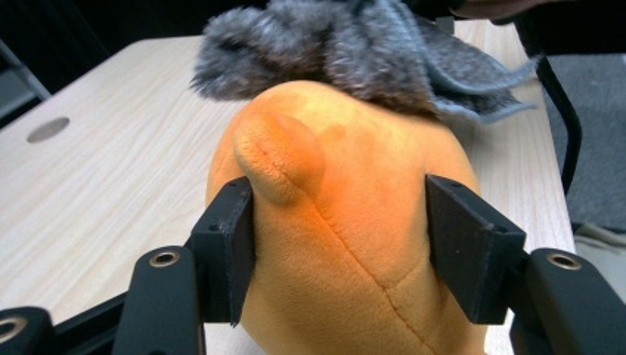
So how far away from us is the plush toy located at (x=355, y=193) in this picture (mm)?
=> Approximately 83 millimeters.
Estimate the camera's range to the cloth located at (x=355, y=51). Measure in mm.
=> Around 124 millimeters.
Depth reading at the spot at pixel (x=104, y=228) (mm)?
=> 248 millimeters.
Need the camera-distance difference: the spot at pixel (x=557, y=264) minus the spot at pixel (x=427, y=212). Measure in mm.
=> Estimated -30 millimeters.
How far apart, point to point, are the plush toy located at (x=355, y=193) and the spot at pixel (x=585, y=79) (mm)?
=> Roughly 1674 millimeters in a straight line.
